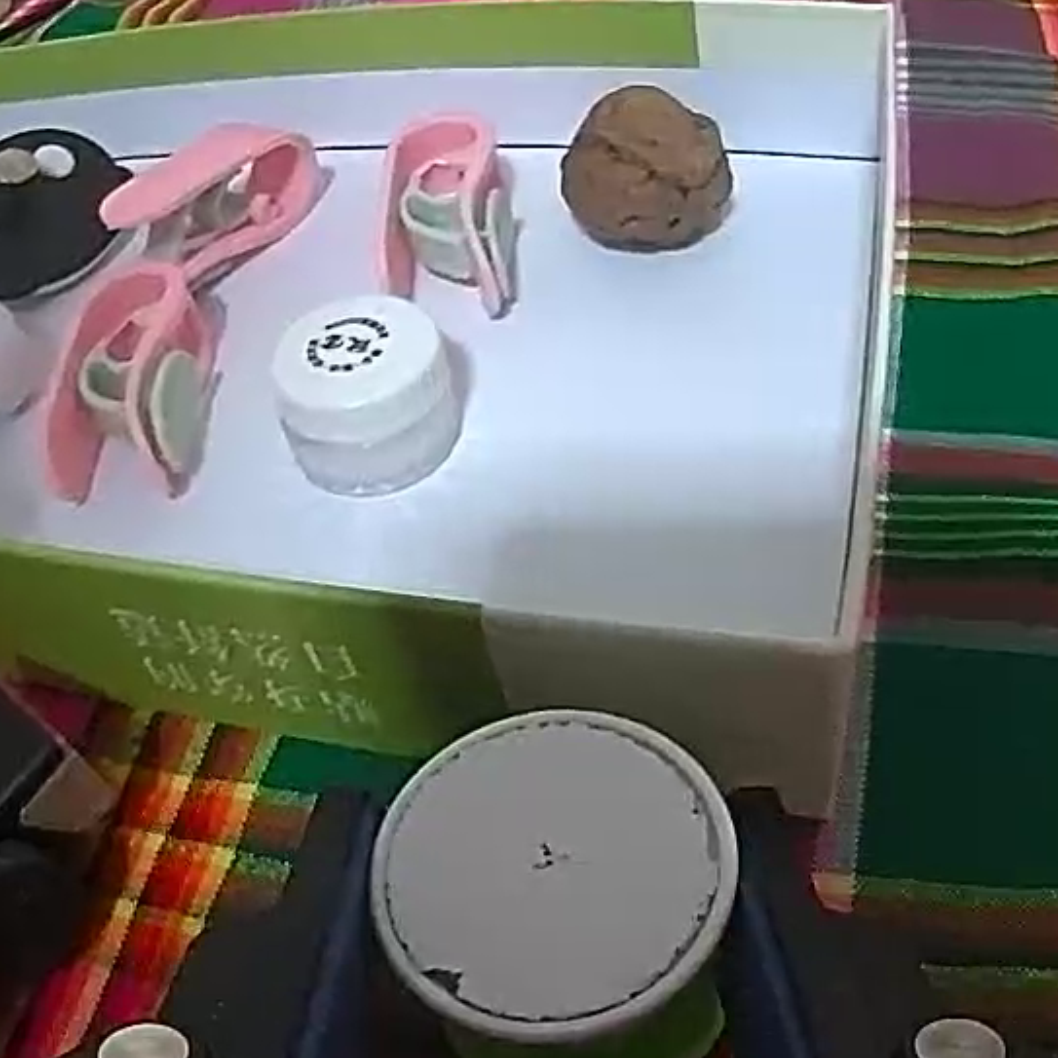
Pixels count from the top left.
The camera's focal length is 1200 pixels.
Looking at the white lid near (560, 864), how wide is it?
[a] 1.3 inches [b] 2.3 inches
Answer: [a] 1.3 inches
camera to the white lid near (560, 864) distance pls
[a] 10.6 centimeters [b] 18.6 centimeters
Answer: [a] 10.6 centimeters
